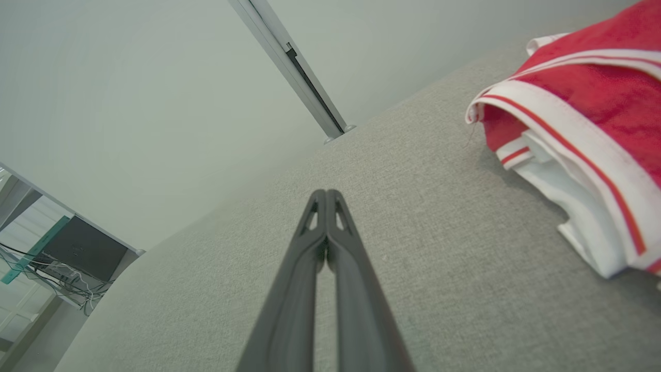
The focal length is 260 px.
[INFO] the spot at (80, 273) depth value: 1.482 metres.
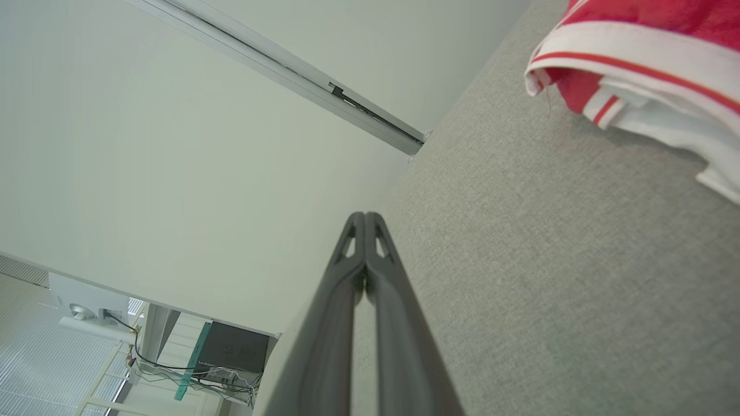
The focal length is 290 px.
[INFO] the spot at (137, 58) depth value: 0.587 metres.
